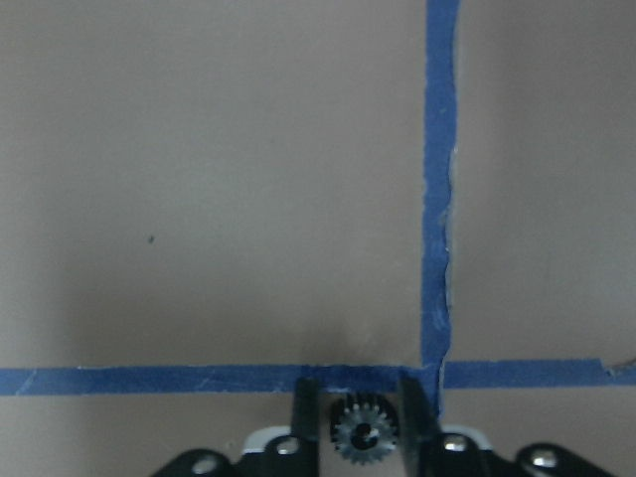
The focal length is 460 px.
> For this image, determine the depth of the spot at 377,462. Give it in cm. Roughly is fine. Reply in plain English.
Somewhere near 15 centimetres.
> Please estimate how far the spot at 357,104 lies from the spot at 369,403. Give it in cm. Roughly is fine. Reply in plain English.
10 centimetres or so.
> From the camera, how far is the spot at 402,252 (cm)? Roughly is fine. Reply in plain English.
The camera is 15 centimetres from the spot at 402,252.
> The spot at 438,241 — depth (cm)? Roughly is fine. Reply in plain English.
Approximately 15 centimetres.
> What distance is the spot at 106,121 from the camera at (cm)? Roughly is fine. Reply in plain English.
15 centimetres.
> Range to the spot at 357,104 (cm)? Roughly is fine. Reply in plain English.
About 14 centimetres from the camera.
